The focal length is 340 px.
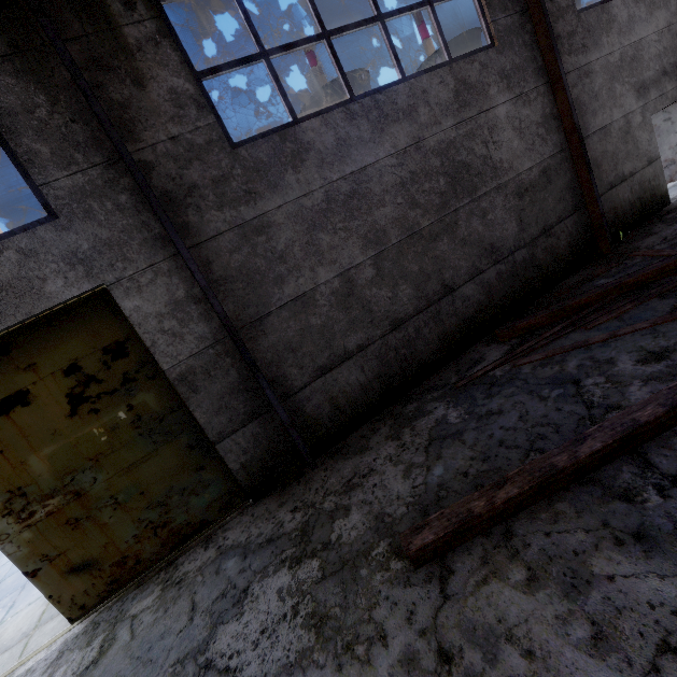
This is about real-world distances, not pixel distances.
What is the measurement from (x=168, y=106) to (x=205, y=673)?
6.57 m

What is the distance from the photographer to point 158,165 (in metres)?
4.65

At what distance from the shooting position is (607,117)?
7.79 metres

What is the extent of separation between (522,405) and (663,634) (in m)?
2.68

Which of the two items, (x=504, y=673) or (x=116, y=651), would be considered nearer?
(x=504, y=673)

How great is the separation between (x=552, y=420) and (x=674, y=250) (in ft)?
16.4

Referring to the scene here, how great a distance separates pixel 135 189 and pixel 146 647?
5.55m

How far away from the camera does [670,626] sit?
2129 millimetres

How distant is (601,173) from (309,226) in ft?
23.2

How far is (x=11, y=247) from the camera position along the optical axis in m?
4.14

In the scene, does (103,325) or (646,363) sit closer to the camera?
(646,363)

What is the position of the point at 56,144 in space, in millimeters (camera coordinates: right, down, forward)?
(-3484, -2391, 4238)

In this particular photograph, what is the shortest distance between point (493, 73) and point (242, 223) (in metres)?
5.66

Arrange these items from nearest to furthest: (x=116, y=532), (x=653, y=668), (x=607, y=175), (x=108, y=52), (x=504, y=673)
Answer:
(x=653, y=668) < (x=504, y=673) < (x=108, y=52) < (x=116, y=532) < (x=607, y=175)

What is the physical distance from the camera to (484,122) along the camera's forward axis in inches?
259

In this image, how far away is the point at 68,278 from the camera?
14.3 feet

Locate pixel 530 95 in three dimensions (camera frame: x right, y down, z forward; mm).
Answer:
(3821, -4852, 6932)

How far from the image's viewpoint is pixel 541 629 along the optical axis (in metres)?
2.40

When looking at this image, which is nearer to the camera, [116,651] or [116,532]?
[116,651]

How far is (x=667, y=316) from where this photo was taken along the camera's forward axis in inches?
187

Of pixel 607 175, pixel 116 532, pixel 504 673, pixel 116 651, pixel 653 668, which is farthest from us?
pixel 607 175

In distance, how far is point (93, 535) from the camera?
4.84 metres

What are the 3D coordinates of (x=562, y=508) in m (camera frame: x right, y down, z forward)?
(2.01, 1.53, 3.10)
